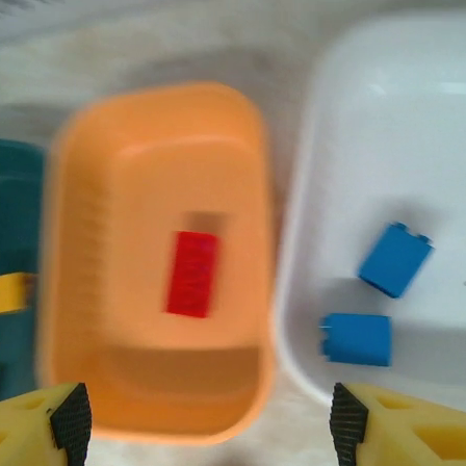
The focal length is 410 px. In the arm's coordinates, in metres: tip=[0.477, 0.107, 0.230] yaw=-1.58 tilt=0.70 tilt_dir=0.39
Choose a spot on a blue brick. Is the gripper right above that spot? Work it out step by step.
Blue brick: pixel (390, 267)
Going straight down, the gripper lands at: (295, 354)
Gap right in the image ≈ 0.060 m
Gap up in the image ≈ 0.054 m
Image right, in the arm's axes = (cos(yaw), sin(yaw)) = (cos(-1.58), sin(-1.58)) = (-0.009, -1.000)
Image up, in the arm's axes = (-sin(yaw), cos(yaw)) = (1.000, -0.009)
Move = gap right × image right + gap up × image up = 0.060 × (-0.009, -1.000) + 0.054 × (1.000, -0.009) = (0.053, -0.060) m
Target = tip + move = (0.477, 0.107) + (0.053, -0.060) = (0.530, 0.047) m
Distance to move = √(0.053² + (-0.060)²) = 0.080 m
Lined up (within 0.02 m)? 0.080 ≥ 0.02, so no
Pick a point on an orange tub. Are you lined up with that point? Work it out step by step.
Orange tub: pixel (150, 165)
Going straight down, the gripper lands at: (295, 354)
Gap right in the image ≈ -0.124 m
Gap up in the image ≈ 0.155 m
Image right, in the arm's axes = (cos(yaw), sin(yaw)) = (cos(-1.58), sin(-1.58)) = (-0.009, -1.000)
Image up, in the arm's axes = (-sin(yaw), cos(yaw)) = (1.000, -0.009)
Move = gap right × image right + gap up × image up = -0.124 × (-0.009, -1.000) + 0.155 × (1.000, -0.009) = (0.156, 0.123) m
Target = tip + move = (0.477, 0.107) + (0.156, 0.123) = (0.633, 0.230) m
Distance to move = √(0.156² + 0.123²) = 0.199 m
Lined up (within 0.02 m)? 0.199 ≥ 0.02, so no
